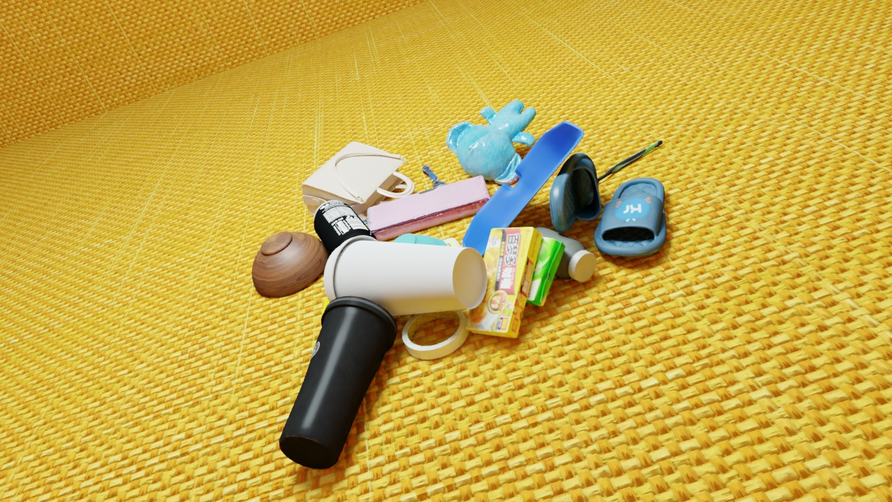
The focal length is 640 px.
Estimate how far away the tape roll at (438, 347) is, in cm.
89.9
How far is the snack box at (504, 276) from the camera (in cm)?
87.5
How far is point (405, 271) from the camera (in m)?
0.842
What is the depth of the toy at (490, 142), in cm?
125.5
